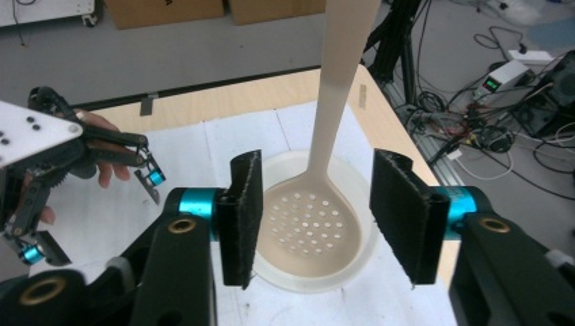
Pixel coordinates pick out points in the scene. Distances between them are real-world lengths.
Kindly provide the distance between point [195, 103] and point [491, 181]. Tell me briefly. Around 4.1 ft.
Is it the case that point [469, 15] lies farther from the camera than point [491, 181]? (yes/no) yes
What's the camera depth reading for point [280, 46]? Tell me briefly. Around 5.3 ft.
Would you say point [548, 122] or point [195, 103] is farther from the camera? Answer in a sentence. My answer is point [548, 122].
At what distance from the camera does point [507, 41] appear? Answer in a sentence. It's roughly 5.7 ft from the lens.
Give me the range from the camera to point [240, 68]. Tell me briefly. Depth: 5.0 ft.
